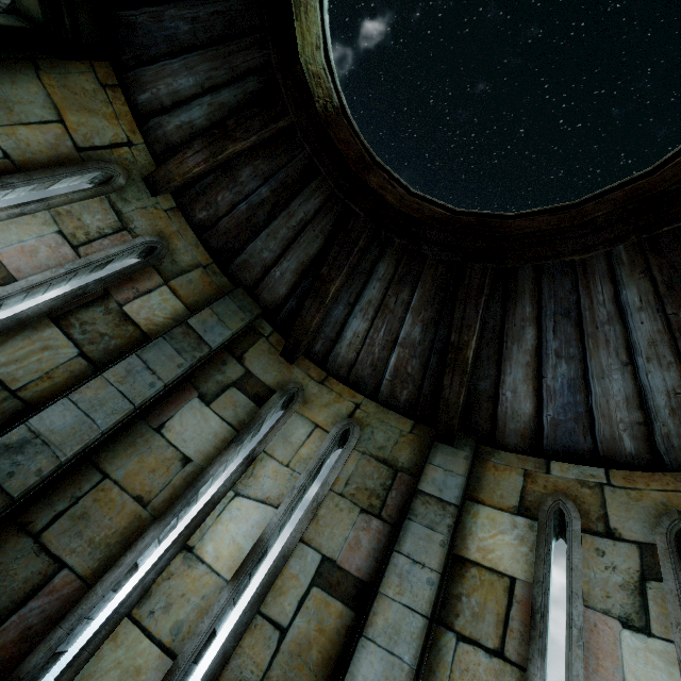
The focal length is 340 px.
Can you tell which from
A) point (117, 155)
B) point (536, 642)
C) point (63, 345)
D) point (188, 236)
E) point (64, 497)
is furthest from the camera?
point (188, 236)

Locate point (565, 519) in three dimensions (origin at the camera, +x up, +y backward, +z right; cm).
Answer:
(-186, -353, 233)

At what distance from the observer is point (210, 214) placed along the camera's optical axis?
4508 mm

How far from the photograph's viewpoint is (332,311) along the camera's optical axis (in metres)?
4.41

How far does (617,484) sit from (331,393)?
3.41m

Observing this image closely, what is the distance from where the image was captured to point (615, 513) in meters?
3.34

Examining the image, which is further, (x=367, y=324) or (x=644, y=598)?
(x=367, y=324)

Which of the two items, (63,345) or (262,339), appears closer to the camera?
(63,345)

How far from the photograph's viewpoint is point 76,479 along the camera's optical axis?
125 inches

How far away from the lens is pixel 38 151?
11.5 ft

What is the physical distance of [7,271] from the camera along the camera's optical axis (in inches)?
130

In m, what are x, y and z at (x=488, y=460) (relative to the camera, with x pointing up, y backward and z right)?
(-1.49, -4.24, 1.85)

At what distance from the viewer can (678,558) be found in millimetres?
3016

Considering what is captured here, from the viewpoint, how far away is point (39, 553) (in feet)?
9.32

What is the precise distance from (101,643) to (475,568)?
3244 mm

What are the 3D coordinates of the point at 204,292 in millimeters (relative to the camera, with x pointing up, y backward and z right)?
(677, -4762, -1897)

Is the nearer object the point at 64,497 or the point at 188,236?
the point at 64,497

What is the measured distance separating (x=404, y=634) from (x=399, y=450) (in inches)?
74.8

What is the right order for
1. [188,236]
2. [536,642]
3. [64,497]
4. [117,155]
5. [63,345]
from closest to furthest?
[536,642]
[64,497]
[63,345]
[117,155]
[188,236]

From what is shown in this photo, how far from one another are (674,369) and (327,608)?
3697 mm

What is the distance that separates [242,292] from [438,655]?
4.57 m

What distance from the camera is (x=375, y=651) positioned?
2781 mm

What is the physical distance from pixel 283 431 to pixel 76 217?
3.40m
